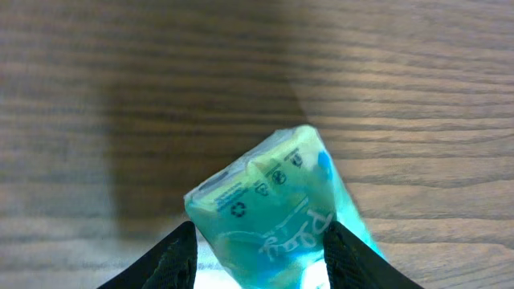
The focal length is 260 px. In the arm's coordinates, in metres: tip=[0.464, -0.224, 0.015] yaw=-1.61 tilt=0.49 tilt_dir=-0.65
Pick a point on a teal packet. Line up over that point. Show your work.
Teal packet: pixel (263, 208)
Where the gripper would land: (256, 237)
Gap right in the picture ≈ -0.001 m
Gap up in the picture ≈ 0.014 m
Picture right, in the arm's axes = (cos(yaw), sin(yaw)) = (cos(-1.61), sin(-1.61)) = (-0.039, -0.999)
Picture up, in the arm's axes = (-sin(yaw), cos(yaw)) = (0.999, -0.039)
Move = gap right × picture right + gap up × picture up = -0.001 × (-0.039, -0.999) + 0.014 × (0.999, -0.039) = (0.014, 0.000) m
New position = tip + move = (0.464, -0.224) + (0.014, 0.000) = (0.478, -0.224) m
Distance to move = √(0.014² + 0.000²) = 0.014 m
Already lined up (within 0.02 m)? 0.014 < 0.02, so yes
